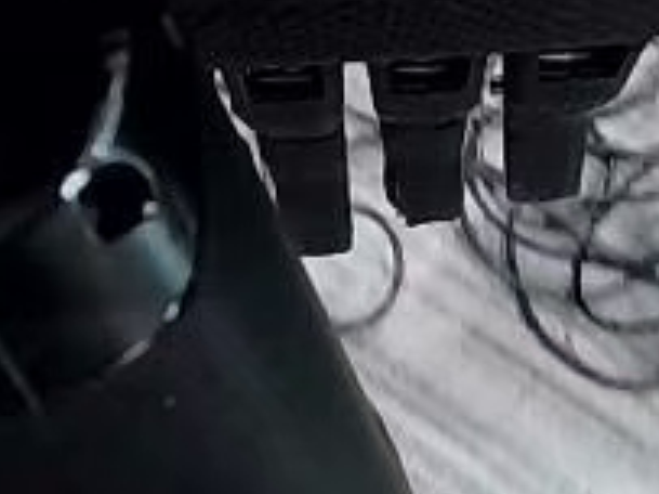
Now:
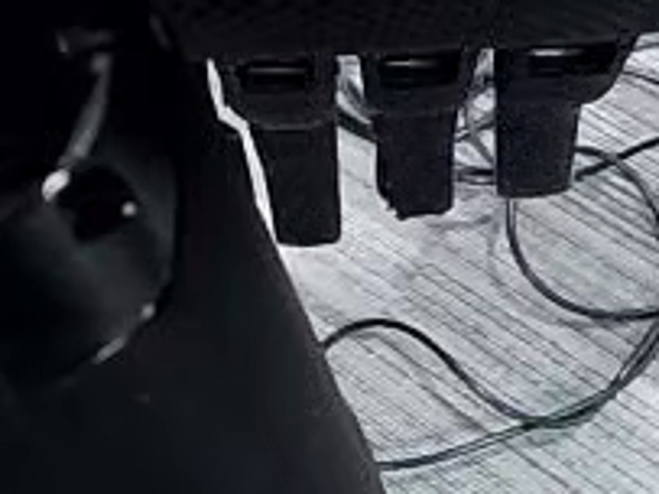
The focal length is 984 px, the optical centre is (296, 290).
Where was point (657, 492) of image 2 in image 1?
hidden
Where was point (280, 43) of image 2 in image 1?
on the gripper
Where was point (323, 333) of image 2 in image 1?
out of view
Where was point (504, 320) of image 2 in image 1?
hidden
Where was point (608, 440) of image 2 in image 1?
hidden
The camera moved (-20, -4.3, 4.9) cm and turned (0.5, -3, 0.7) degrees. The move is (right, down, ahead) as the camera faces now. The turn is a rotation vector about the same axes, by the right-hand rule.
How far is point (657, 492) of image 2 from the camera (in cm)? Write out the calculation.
Match in image 1: hidden, so can't triangulate
Depth ≈ 54.6 cm
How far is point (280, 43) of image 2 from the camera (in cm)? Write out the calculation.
Match in image 1: it moves with the camera, so can't triangulate
Depth ≈ 7.4 cm
